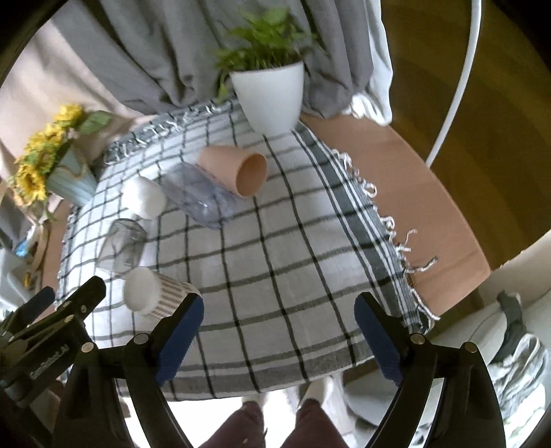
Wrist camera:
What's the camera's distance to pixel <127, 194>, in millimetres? ~296 millimetres
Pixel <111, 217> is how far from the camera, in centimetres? ~35.8 centimetres
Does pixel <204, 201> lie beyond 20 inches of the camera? no
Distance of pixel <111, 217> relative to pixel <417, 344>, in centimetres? ~52.2 centimetres
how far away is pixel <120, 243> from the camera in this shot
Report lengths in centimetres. ~30.6 centimetres
